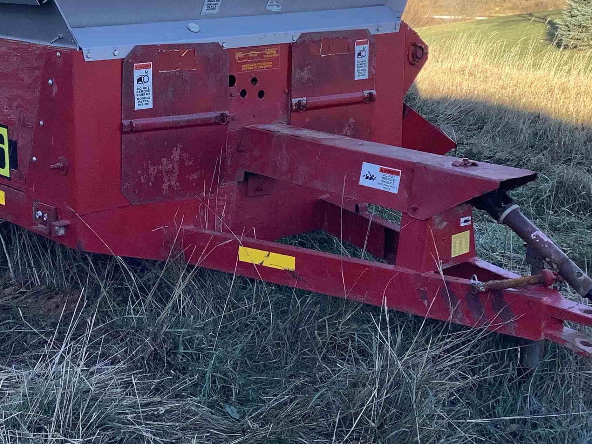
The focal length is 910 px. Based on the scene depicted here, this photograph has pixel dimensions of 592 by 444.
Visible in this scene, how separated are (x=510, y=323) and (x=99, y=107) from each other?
1.54 metres

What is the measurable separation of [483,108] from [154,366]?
5.55m

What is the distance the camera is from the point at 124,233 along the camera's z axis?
337 centimetres

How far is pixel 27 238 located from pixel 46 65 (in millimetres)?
1269

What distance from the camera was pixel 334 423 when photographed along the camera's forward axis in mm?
2923

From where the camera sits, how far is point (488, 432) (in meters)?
3.03

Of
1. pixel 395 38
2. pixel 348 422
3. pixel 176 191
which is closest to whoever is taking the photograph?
pixel 348 422

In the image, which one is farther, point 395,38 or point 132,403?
point 395,38

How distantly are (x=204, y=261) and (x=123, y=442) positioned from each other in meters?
0.86

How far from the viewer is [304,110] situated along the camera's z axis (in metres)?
3.87

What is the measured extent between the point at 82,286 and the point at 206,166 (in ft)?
2.85

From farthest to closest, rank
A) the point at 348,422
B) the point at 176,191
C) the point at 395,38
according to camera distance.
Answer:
the point at 395,38
the point at 176,191
the point at 348,422

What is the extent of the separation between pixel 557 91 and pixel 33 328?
20.6 feet

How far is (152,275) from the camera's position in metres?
3.82

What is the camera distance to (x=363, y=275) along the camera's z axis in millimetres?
3154

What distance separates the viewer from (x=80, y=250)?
3.36 metres

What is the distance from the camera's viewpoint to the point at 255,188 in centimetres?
378

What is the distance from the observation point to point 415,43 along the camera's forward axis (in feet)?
14.3

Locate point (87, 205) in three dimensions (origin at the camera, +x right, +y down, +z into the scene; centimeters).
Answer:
(-75, -6, 322)

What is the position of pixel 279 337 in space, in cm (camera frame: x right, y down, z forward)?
(-6, 43, 344)

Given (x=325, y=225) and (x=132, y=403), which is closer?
(x=132, y=403)

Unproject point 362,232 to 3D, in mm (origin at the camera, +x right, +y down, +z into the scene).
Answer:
(278, 44, 3964)
